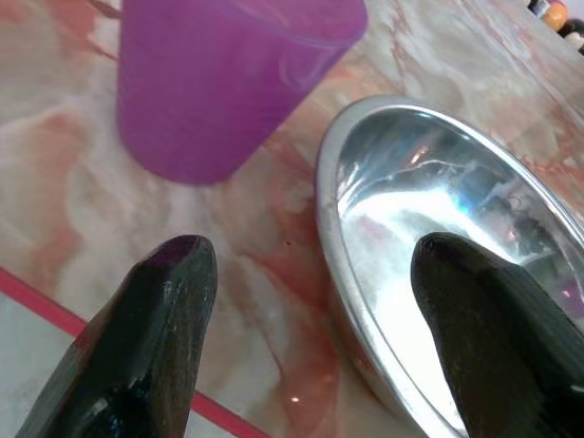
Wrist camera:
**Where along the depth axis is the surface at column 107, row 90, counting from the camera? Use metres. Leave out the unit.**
0.169

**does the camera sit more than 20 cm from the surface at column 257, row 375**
nope

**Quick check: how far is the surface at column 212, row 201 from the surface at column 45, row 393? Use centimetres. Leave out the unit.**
11.0

